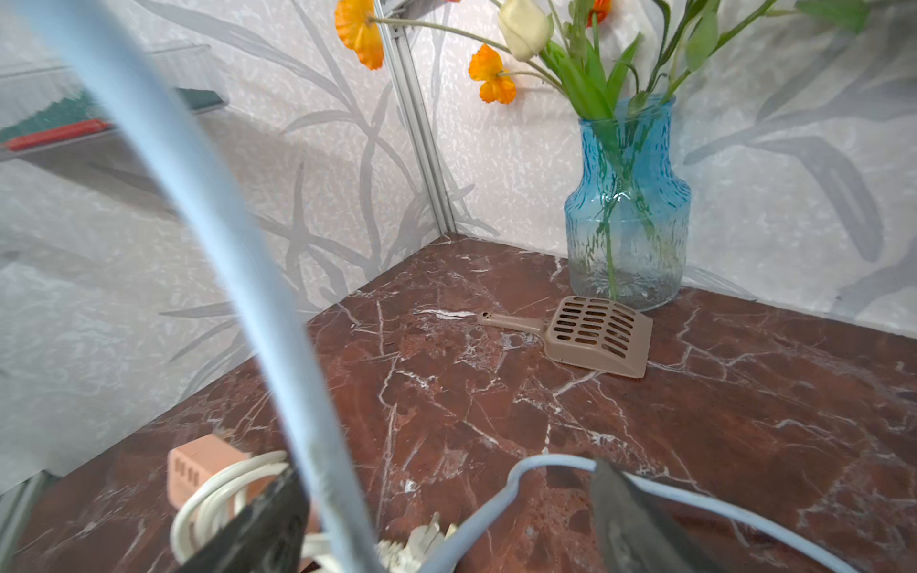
To tow the vase at pixel (x=628, y=206) toward the nearer side edge of the picture, do you pull it left?
A: no
B: yes
=> A
In a left-right flipped copy of this image, is the gripper to the right or left of the slotted scoop at pixel (x=593, y=335)?
A: right
B: left
=> A
